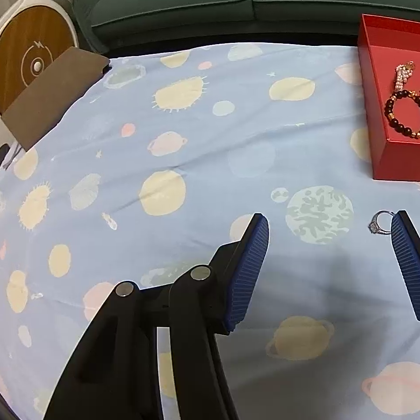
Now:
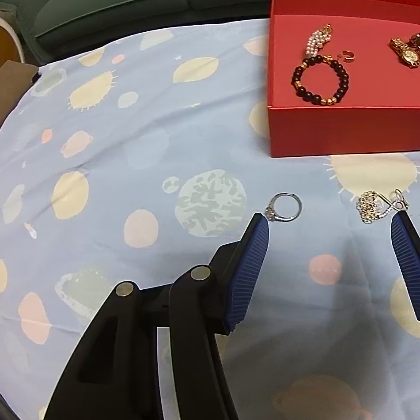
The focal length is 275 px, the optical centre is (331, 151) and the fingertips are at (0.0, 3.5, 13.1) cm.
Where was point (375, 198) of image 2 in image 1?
out of view
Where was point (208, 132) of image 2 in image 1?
[313, 151]
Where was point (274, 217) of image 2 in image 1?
[377, 231]
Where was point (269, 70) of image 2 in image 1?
[368, 101]
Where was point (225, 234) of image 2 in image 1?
[333, 242]
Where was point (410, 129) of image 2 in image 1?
out of view
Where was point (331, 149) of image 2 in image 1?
out of view
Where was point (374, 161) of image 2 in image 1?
out of view
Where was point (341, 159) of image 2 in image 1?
out of view
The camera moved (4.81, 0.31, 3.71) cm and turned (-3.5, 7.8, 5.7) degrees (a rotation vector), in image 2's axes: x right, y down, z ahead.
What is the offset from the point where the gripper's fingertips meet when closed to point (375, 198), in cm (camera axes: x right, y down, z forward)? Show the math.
Match in image 1: out of view, so can't triangulate
Depth ≈ 18.4 cm
Right of the camera = (x − centre x) × depth ÷ focal length = (375 − 331) × 18.4 ÷ 275 = 2.9 cm
Down from the camera = (y − centre y) × depth ÷ focal length = (198 − 151) × 18.4 ÷ 275 = 3.1 cm
From the fingertips = (right, down, depth) − fingertips = (2.9, 3.1, 18.4) − (0.0, 3.5, 13.1) = (2.9, -0.4, 5.3) cm
Would the fingertips close on that exact spot? no
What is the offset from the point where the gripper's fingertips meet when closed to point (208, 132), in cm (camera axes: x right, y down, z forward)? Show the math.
Match in image 1: (313, 151)
Lens distortion: too large to triangulate
Depth ≈ 20.1 cm
Right of the camera ≈ -9.7 cm
Down from the camera ≈ -1.5 cm
From the fingertips = (right, down, depth) − fingertips = (-9.7, -1.5, 20.1) − (0.0, 3.5, 13.1) = (-9.7, -5.0, 7.0) cm
Would the fingertips close on that exact spot? no
